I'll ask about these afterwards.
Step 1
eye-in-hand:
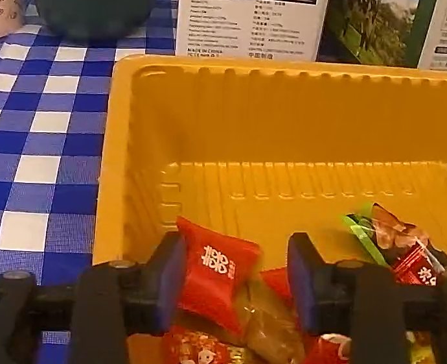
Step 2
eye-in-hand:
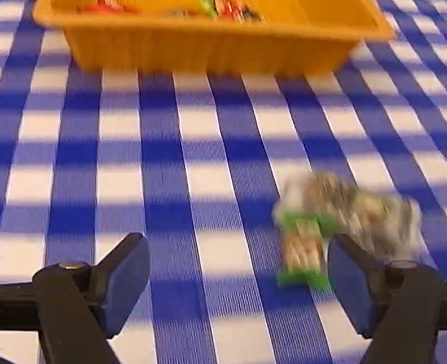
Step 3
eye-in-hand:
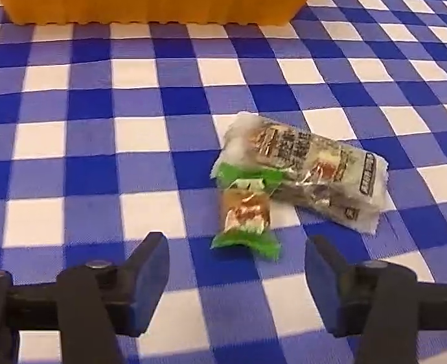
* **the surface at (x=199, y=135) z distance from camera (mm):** 265
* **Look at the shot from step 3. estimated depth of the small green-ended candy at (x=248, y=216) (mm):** 213
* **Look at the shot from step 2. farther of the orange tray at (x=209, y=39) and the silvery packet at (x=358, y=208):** orange tray
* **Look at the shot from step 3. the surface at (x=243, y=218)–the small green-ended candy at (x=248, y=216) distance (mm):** 2
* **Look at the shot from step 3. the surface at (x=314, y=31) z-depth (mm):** 359
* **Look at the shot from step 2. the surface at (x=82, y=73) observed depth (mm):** 362
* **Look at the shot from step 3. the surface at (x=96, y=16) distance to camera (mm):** 319
